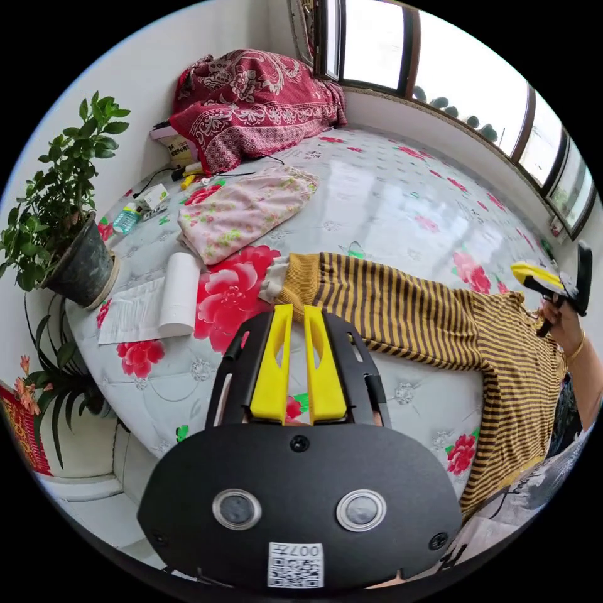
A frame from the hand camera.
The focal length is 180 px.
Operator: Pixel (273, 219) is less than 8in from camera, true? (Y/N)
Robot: N
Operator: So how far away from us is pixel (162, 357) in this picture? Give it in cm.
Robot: approx. 20.4cm
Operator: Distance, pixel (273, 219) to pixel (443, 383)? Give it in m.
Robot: approx. 0.385m
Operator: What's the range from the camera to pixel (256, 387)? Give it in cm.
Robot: approx. 6.9cm
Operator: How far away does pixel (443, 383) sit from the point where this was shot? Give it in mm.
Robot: approx. 199mm
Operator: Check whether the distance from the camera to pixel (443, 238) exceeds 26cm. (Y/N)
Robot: Y
